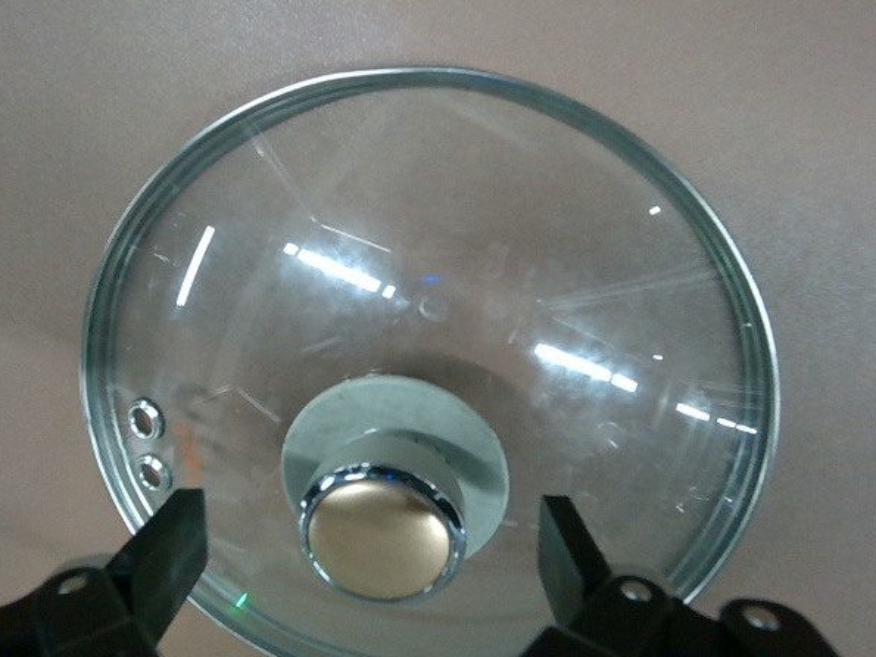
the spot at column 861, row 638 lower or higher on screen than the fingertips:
lower
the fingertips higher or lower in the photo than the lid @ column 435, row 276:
lower
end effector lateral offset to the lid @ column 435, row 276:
0.7 in to the right
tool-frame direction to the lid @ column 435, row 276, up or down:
up
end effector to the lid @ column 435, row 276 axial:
1.2 in
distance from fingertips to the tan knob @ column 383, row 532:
0.7 in
